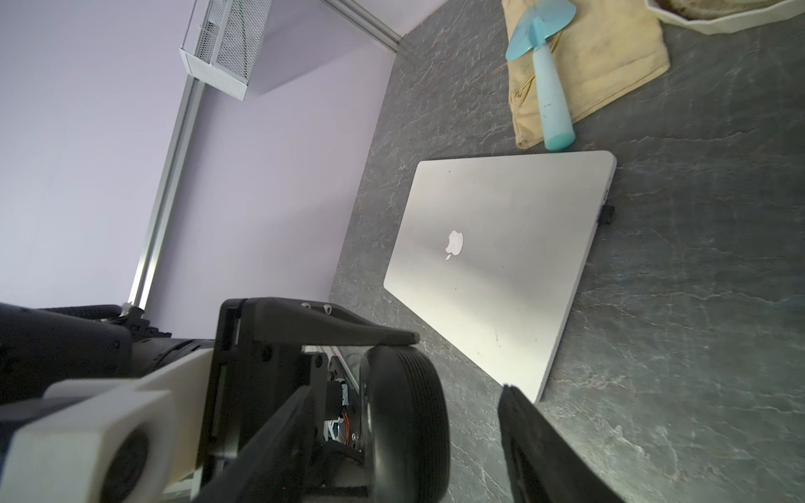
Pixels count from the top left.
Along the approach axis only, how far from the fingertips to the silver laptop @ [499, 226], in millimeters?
223 mm

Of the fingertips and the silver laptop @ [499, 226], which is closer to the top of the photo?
the silver laptop @ [499, 226]

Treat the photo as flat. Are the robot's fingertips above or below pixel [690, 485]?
above

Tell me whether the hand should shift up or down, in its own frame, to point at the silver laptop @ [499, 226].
down

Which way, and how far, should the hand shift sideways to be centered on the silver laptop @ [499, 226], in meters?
0.101 m to the right

